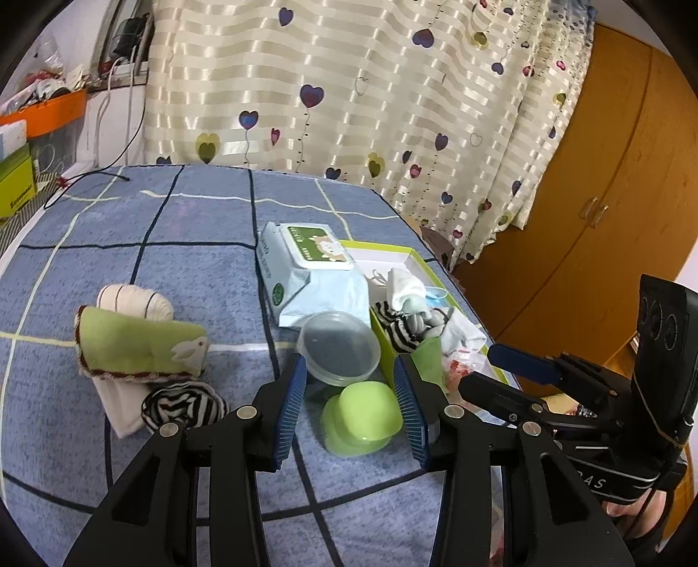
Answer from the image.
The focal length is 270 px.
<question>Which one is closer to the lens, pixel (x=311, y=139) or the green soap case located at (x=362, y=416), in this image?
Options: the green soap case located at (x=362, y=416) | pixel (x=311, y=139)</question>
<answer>the green soap case located at (x=362, y=416)</answer>
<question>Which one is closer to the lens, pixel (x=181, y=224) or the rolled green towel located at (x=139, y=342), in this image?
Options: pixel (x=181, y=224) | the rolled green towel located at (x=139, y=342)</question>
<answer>the rolled green towel located at (x=139, y=342)</answer>
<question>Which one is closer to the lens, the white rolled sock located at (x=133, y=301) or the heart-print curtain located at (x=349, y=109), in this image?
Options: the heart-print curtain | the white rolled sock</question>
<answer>the white rolled sock</answer>
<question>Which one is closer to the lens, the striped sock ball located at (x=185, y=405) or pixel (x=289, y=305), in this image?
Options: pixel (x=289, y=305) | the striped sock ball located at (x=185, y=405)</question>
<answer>the striped sock ball located at (x=185, y=405)</answer>
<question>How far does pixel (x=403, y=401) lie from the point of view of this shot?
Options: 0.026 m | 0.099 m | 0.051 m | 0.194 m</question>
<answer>0.099 m</answer>
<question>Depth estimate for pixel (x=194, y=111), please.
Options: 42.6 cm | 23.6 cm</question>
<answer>42.6 cm</answer>
